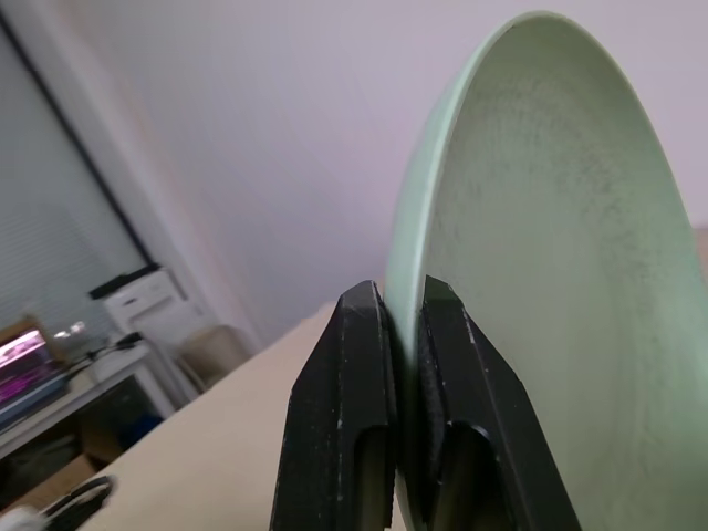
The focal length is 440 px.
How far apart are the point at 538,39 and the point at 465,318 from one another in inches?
3.87

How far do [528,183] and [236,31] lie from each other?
0.92 metres

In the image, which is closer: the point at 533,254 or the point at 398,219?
the point at 398,219

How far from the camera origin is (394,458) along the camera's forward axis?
62 mm

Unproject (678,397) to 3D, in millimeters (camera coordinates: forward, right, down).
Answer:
(171, 131, 52)

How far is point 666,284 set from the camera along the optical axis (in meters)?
0.18

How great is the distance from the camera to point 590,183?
16.9cm

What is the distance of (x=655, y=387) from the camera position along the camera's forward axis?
0.17 m

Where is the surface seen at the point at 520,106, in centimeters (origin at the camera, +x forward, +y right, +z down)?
(13.5, 5.3, -4.9)

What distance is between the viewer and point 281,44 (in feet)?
2.75

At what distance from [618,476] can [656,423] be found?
0.03m

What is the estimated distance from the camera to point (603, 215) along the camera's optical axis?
0.18 m

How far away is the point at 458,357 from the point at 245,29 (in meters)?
0.97

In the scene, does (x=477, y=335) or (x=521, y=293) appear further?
(x=521, y=293)

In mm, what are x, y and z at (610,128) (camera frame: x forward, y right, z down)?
(167, 101, -53)

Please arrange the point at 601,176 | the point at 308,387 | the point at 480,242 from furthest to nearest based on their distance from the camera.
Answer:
1. the point at 601,176
2. the point at 480,242
3. the point at 308,387

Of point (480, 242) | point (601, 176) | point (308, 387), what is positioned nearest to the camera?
point (308, 387)

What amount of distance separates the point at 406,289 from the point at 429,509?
34mm

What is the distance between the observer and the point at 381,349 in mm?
67

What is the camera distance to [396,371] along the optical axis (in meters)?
0.07

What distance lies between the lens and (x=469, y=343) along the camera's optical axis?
0.07 meters

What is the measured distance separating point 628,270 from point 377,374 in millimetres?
166

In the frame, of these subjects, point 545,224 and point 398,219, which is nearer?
point 398,219
